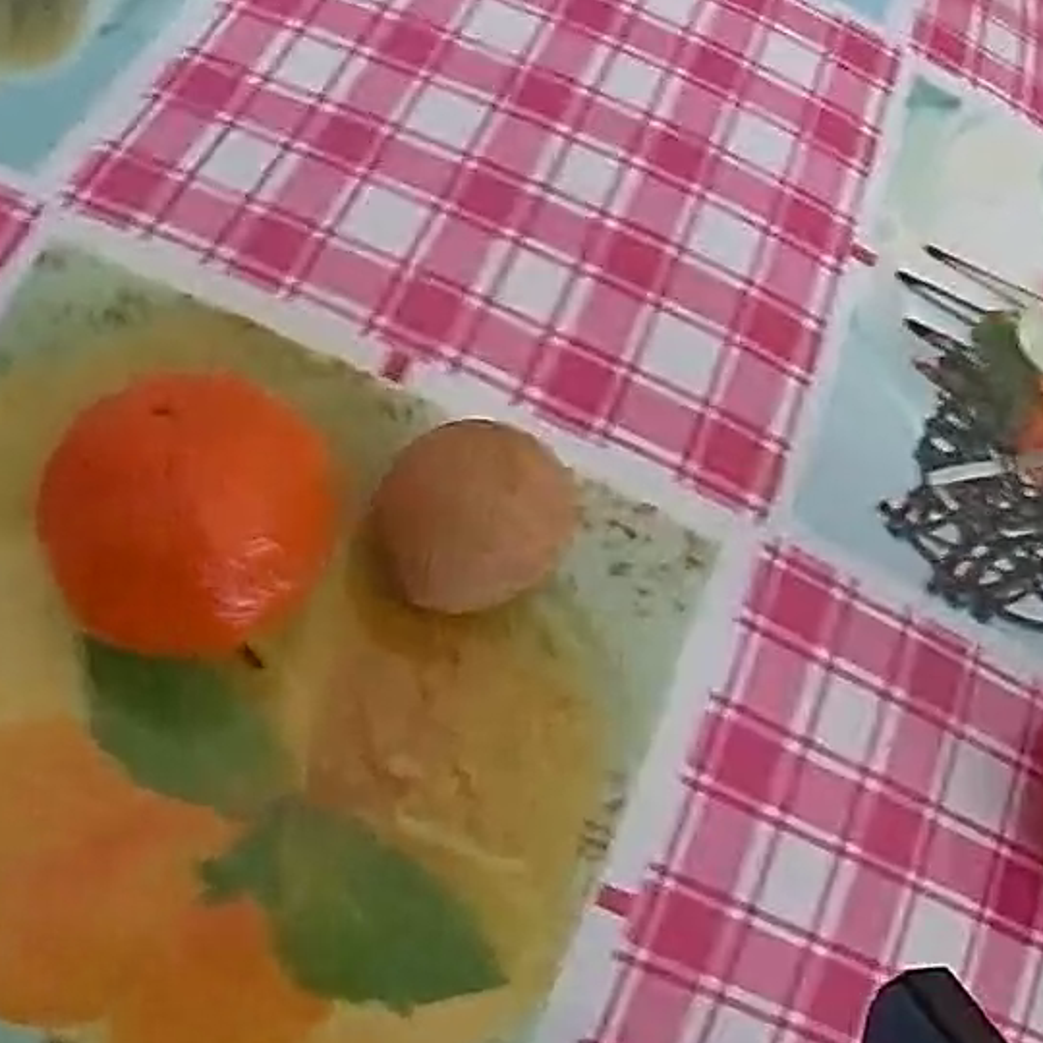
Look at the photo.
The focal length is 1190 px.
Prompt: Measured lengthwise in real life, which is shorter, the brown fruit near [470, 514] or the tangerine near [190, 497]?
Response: the brown fruit

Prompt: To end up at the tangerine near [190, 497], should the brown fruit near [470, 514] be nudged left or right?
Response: left

